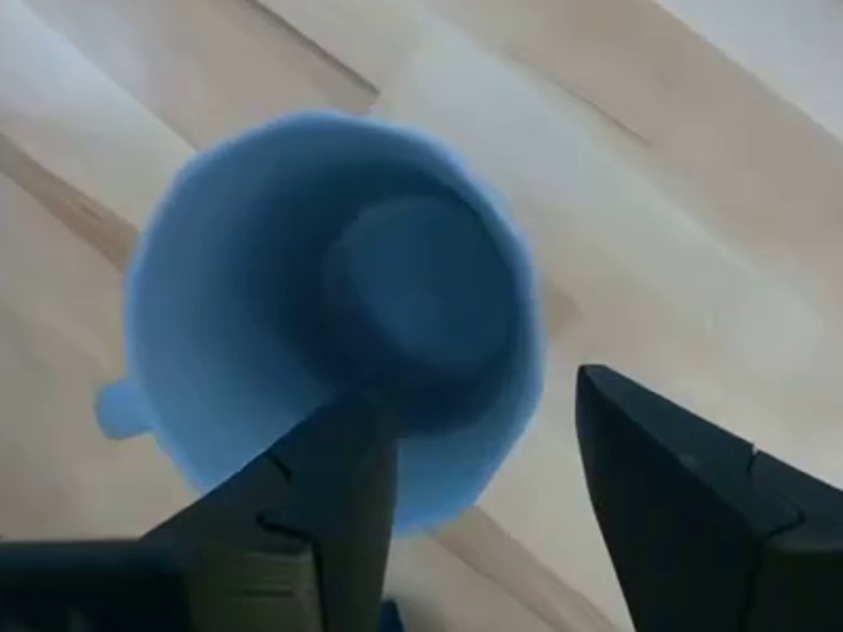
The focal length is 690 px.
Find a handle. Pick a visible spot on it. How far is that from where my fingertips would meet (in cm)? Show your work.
Where the fingertips would meet: pixel (506, 394), depth ≈ 10.9 cm
Handle: pixel (121, 422), depth ≈ 25.4 cm
Ahead = object depth - fingertip depth = 25.4 - 10.9 = 14.5 cm
Right of the fingertips ≈ -12.9 cm
Down from the fingertips ≈ 3.5 cm
Distance = √(ahead² + right² + down²) = √(14.5² + (-12.9)² + 3.5²) = 19.7 cm
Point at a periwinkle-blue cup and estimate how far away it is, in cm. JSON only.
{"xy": [331, 277], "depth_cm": 22.2}
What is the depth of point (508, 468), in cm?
23.2
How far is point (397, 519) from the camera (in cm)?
13.3
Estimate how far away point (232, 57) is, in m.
0.242
